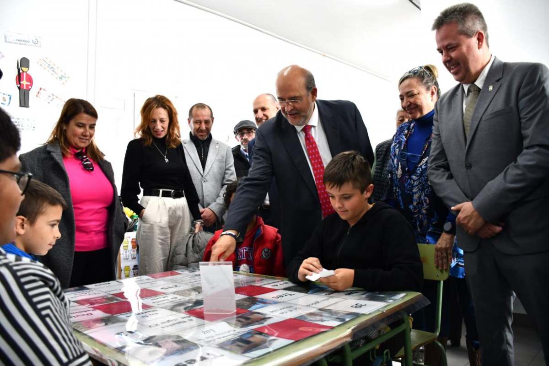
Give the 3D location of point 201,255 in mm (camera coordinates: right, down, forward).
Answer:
(-467, 464, 2709)

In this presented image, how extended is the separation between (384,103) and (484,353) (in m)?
6.89

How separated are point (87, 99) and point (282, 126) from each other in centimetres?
225

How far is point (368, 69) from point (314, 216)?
6135 millimetres

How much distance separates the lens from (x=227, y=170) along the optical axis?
10.8ft

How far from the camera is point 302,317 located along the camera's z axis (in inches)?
43.9

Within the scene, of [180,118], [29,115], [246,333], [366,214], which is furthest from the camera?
[180,118]

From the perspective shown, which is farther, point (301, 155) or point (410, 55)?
point (410, 55)

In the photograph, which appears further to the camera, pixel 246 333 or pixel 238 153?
pixel 238 153

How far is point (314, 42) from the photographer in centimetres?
592

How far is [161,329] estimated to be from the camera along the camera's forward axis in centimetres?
105

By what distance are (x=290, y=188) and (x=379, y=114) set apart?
643 centimetres

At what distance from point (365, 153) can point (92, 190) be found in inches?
59.7

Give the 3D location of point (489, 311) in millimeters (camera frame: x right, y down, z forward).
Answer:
(839, 500, 1650)

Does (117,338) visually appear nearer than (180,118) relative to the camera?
Yes

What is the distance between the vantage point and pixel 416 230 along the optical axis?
2.06m

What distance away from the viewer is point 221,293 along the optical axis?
45.9 inches

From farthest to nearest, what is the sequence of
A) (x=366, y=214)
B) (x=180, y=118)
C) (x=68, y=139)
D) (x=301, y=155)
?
(x=180, y=118) → (x=68, y=139) → (x=301, y=155) → (x=366, y=214)

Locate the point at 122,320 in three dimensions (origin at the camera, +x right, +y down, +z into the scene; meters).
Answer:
(-0.42, 0.37, 1.16)

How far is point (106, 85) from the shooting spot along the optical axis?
12.1ft

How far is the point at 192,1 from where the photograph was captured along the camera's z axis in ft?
14.4

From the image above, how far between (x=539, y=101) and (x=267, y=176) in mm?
1142

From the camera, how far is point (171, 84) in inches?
166
